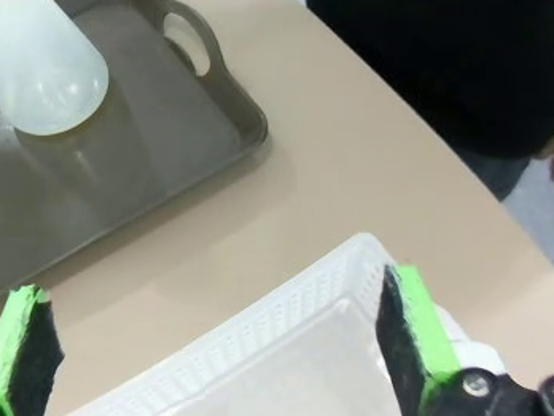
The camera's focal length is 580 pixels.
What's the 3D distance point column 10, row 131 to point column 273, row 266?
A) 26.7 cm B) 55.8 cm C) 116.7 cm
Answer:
A
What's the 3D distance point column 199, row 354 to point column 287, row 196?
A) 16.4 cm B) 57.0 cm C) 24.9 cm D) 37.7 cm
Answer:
A
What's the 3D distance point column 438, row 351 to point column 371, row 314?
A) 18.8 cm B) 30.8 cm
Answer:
B
